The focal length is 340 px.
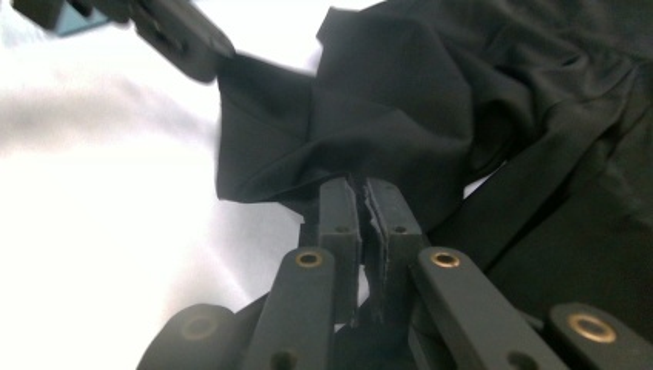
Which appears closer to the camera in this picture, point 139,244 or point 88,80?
point 139,244

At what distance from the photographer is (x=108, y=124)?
0.667ft

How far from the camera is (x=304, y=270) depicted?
68 mm

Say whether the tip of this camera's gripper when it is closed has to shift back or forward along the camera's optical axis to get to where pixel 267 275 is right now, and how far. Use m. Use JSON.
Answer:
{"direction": "forward", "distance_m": 0.035}

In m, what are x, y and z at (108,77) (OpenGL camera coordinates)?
(-0.150, 0.075, -0.230)

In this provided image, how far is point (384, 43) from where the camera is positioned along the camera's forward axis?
0.175 m

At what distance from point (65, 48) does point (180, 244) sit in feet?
0.681

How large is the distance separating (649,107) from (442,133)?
0.490ft

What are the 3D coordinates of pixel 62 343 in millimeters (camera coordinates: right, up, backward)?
(-106, -63, -134)

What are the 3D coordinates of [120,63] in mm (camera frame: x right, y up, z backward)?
(-147, 88, -238)

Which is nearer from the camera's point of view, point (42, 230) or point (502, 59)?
point (42, 230)

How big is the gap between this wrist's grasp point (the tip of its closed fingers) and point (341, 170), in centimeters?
3.2

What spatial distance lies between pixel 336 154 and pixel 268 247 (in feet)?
0.176

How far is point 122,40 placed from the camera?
0.839 feet

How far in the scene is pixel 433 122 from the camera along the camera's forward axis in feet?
0.477

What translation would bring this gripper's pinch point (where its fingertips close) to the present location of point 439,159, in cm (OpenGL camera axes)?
(3.6, 1.8, -1.8)

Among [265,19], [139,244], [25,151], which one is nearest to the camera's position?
[139,244]

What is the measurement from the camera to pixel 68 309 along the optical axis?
0.462 feet

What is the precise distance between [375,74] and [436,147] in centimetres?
5.9

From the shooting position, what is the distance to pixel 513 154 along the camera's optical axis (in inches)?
5.99

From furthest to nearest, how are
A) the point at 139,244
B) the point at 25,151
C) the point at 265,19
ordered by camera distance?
the point at 265,19
the point at 25,151
the point at 139,244

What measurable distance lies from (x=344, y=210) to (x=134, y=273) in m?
0.113

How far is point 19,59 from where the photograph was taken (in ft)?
0.807

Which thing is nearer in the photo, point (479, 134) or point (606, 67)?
point (479, 134)

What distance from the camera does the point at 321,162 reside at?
0.465 ft

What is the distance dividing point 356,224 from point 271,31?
0.729 feet

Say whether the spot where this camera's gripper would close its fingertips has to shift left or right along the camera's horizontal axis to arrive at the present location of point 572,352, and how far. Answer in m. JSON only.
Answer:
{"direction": "right", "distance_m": 0.029}
